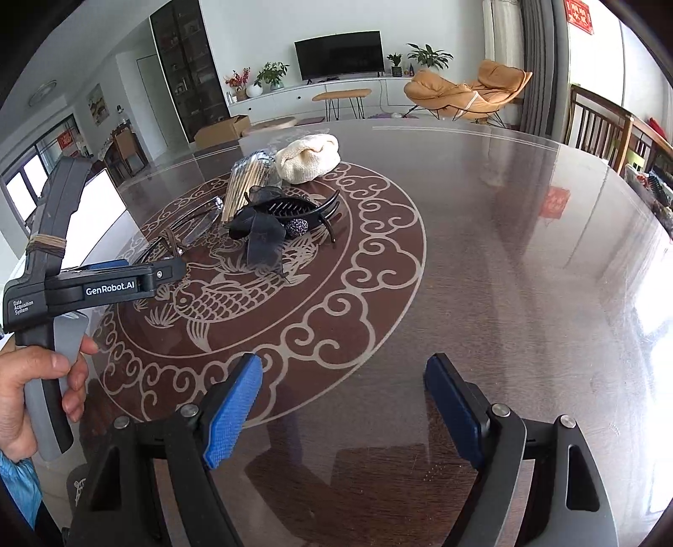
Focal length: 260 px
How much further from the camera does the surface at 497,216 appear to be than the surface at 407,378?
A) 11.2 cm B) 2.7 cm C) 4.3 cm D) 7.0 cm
D
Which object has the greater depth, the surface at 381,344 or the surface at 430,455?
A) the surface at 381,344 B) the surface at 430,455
A
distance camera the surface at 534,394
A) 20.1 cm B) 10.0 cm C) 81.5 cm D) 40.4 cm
B
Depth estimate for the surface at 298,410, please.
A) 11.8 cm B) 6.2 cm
A
